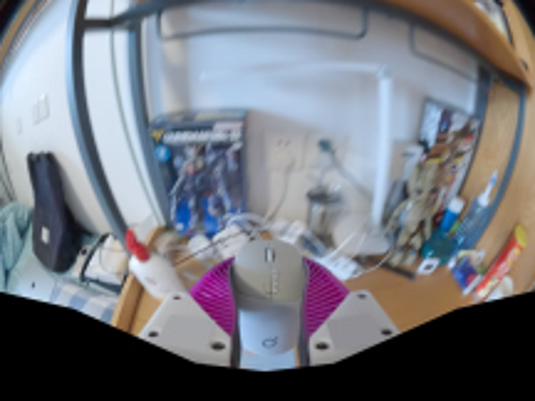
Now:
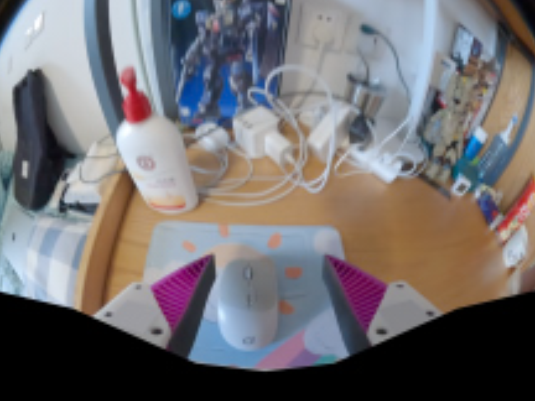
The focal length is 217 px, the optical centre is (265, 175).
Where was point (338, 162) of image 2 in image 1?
hidden
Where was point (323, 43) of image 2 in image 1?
[284, 167]
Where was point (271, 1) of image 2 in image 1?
[229, 147]
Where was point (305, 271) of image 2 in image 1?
hidden
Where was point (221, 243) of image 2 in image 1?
hidden
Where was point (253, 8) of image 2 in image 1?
[217, 155]
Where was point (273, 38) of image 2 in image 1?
[237, 177]
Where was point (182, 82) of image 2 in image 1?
[173, 207]
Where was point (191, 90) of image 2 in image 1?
[182, 213]
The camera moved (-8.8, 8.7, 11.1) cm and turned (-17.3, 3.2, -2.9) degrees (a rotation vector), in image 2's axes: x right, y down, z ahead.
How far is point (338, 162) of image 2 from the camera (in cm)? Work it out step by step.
Match in image 1: hidden, so can't triangulate
Depth by eye ≈ 37.8 cm
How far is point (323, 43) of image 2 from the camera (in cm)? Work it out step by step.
Match in image 1: (284, 167)
Lens distortion: too large to triangulate
Depth by eye ≈ 34.5 cm
